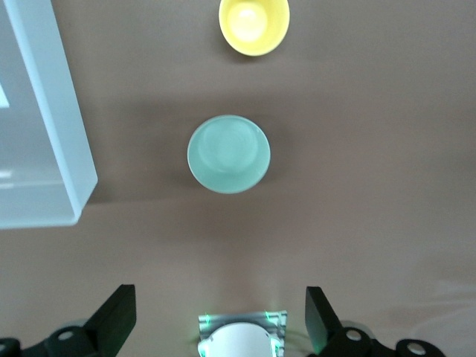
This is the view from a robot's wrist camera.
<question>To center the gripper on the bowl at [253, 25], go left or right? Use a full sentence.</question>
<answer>With the gripper as reference, the bowl at [253, 25] sits to the right.</answer>
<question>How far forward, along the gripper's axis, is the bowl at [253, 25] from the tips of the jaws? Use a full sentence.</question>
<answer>The forward offset of the bowl at [253, 25] from the gripper's fingertips along the approach axis is 24.0 cm.</answer>
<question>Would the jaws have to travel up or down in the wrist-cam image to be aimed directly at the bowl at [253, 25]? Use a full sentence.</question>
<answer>To point right at the bowl at [253, 25], the image-frame shift for the gripper is up.</answer>
